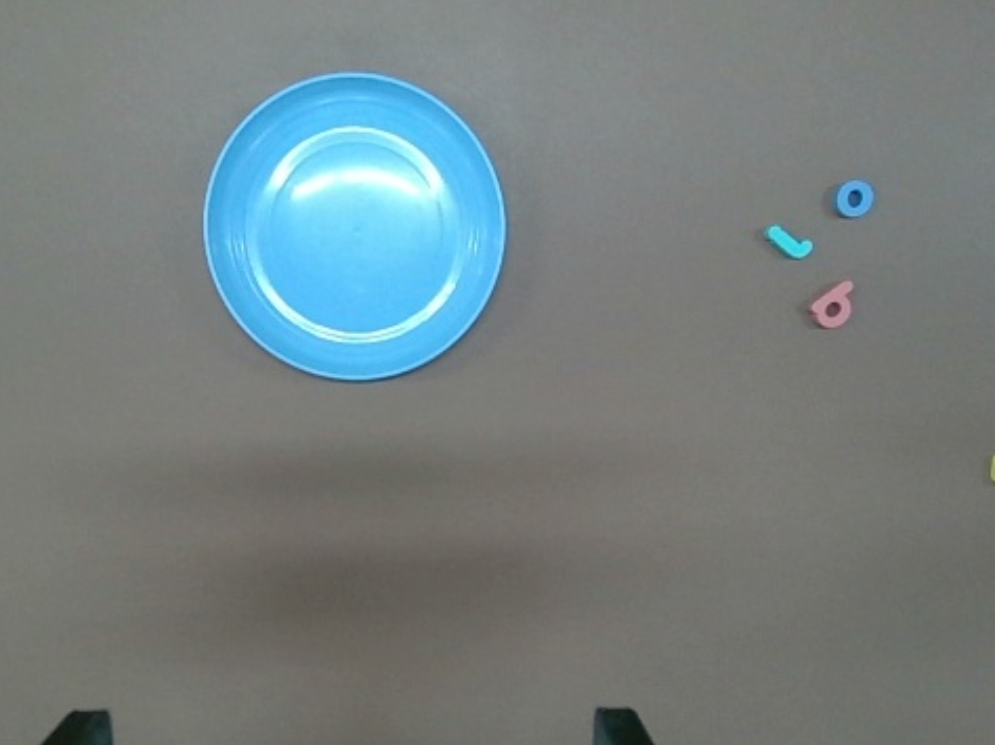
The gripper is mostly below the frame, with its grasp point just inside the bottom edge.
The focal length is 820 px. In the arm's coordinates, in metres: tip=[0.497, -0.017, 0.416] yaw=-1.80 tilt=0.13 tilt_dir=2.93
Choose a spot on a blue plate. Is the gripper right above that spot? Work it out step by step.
Blue plate: pixel (351, 200)
Spot straight below the gripper: (391, 375)
Error right in the picture ≈ -0.025 m
Error up in the picture ≈ 0.120 m
Picture right, in the arm's axes = (cos(yaw), sin(yaw)) = (cos(-1.80), sin(-1.80)) = (-0.227, -0.974)
Picture up, in the arm's axes = (-sin(yaw), cos(yaw)) = (0.974, -0.227)
Move = error right × picture right + error up × picture up = -0.025 × (-0.227, -0.974) + 0.120 × (0.974, -0.227) = (0.123, -0.003) m
Goal = tip + move = (0.497, -0.017) + (0.123, -0.003) = (0.620, -0.020) m
Distance to move = √(0.123² + (-0.003)²) = 0.123 m
Lined up (within 0.02 m)? 0.123 ≥ 0.02, so no
